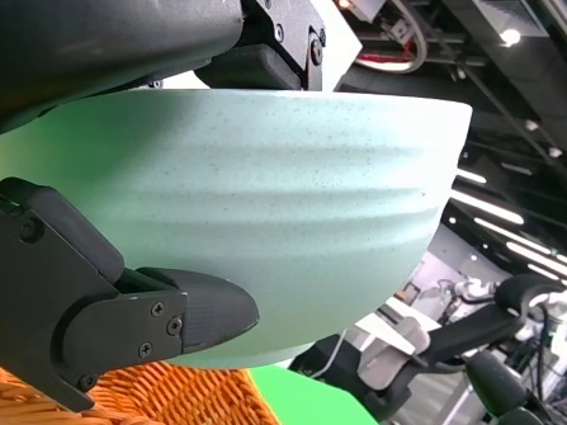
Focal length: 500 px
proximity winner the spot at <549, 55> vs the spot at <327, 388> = spot at <327, 388>
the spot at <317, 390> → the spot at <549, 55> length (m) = 4.66
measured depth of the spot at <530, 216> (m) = 6.19
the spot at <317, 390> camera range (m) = 0.71
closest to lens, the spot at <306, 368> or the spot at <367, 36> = spot at <306, 368>
